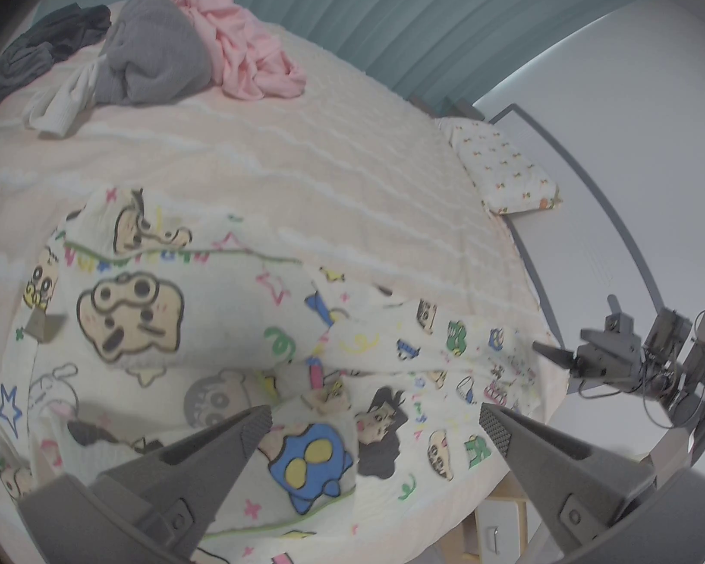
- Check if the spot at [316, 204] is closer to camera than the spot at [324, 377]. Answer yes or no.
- no
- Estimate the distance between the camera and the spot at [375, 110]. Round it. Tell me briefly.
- The spot at [375, 110] sits about 53 cm away.
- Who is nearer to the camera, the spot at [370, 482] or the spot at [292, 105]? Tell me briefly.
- The spot at [370, 482] is closest.
